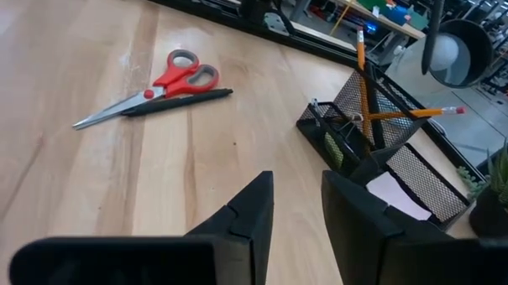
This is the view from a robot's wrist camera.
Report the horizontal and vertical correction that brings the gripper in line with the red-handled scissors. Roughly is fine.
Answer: Left: 5 inches, up: 0 inches
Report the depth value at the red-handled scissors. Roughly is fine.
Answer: Roughly 12 inches
